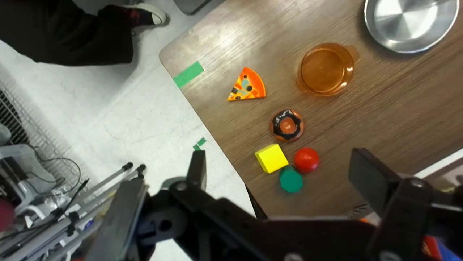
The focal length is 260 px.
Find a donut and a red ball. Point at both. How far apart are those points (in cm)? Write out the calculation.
Donut: pixel (287, 125), depth ≈ 46.3 cm
Red ball: pixel (307, 159), depth ≈ 45.5 cm
Gap in the image plane ≈ 6.7 cm
Depth gap = 46.3 - 45.5 = 0.8 cm
Total distance = √(gap in the image plane² + depth gap²) = √(6.7² + 0.8²) = 6.7 cm
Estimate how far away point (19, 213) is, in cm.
109.1
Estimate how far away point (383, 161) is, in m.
0.47
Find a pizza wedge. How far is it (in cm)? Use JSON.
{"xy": [249, 85], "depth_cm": 47.5}
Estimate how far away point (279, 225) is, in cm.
9.1
